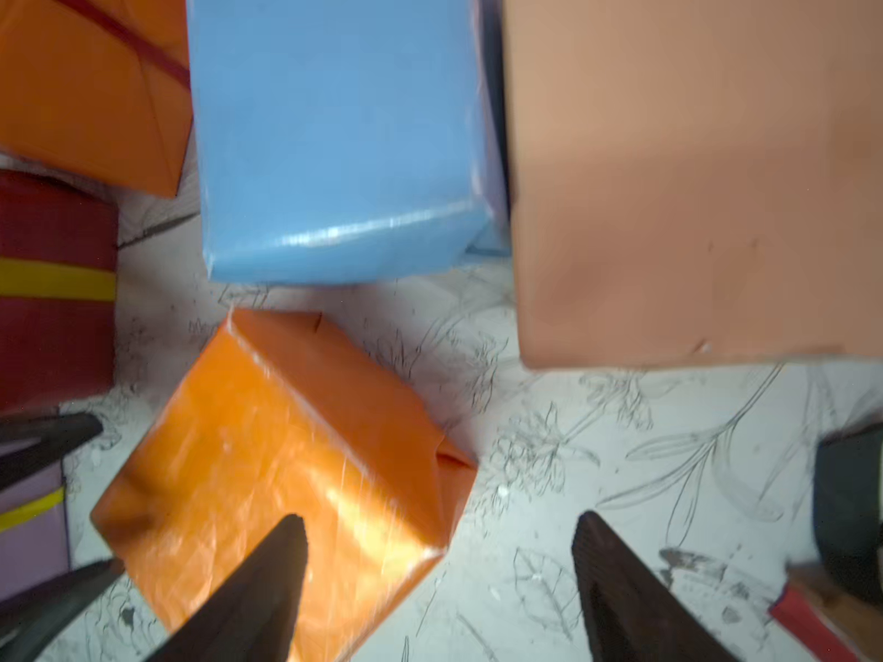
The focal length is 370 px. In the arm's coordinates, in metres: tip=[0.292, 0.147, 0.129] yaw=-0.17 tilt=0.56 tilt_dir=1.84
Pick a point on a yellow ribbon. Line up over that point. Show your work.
Yellow ribbon: at (33, 506)
Where the gripper would land: (494, 428)
Gap right in the picture ≈ -0.338 m
Gap up in the picture ≈ -0.072 m
Picture right, in the arm's axes = (cos(yaw), sin(yaw)) = (cos(-0.17), sin(-0.17)) = (0.986, -0.169)
Picture up, in the arm's axes = (-sin(yaw), cos(yaw)) = (0.169, 0.986)
Move = gap right · picture right + gap up · picture up = -0.338 · (0.986, -0.169) + (-0.072) · (0.169, 0.986) = (-0.345, -0.014) m
New position = tip + move = (0.292, 0.147) + (-0.345, -0.014) = (-0.053, 0.133) m
Distance to move = √((-0.345)² + (-0.014)²) = 0.345 m
Lined up before moving (within 0.02 m)? 0.345 ≥ 0.02, so no
